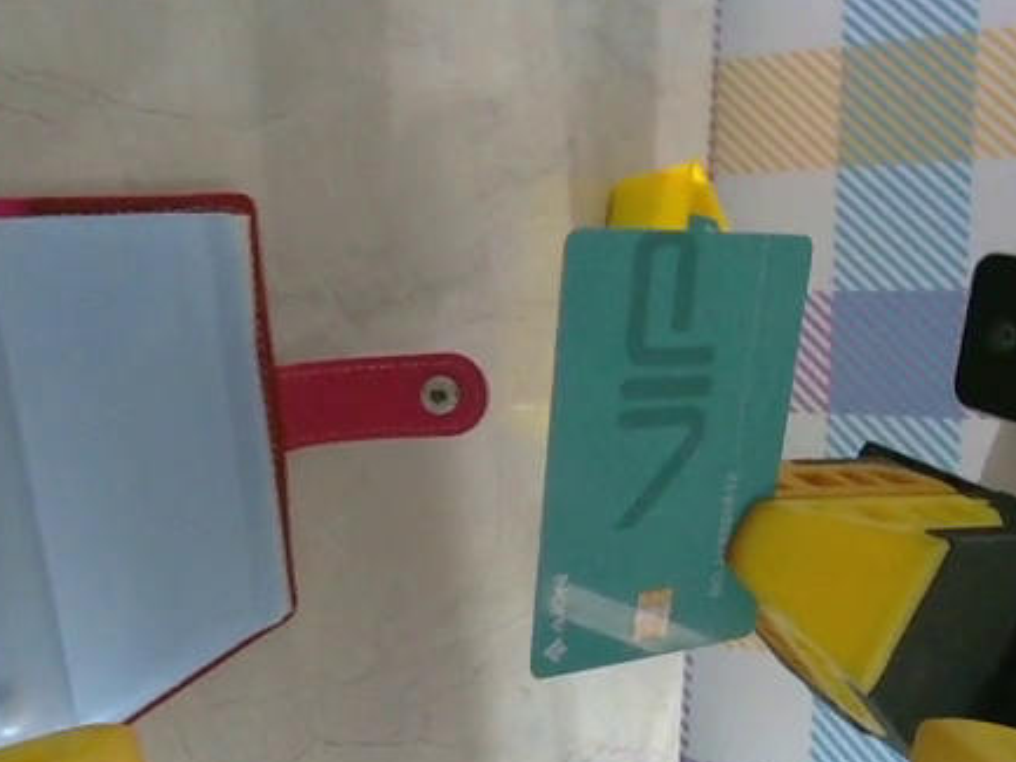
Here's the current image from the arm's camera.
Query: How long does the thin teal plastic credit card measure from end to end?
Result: Measured end to end, the thin teal plastic credit card is approximately 85 millimeters.
